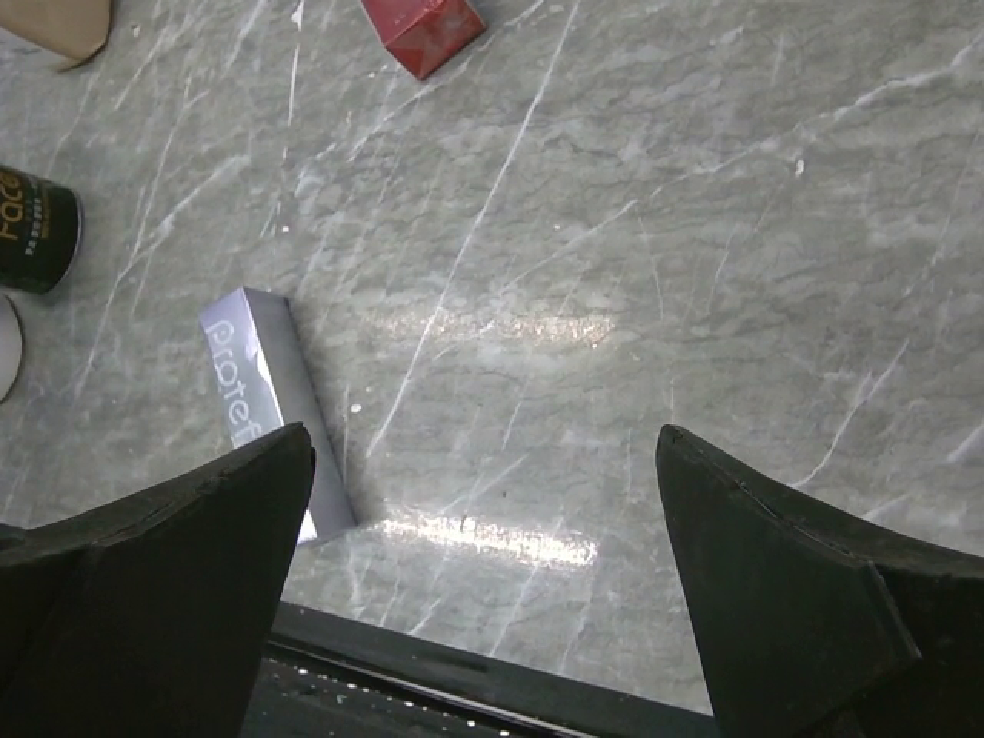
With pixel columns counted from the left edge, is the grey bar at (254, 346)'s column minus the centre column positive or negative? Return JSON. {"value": "negative"}
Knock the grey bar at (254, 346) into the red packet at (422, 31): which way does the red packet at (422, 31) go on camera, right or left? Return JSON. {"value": "right"}
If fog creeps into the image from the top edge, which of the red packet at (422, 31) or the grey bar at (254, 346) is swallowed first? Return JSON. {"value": "the red packet"}
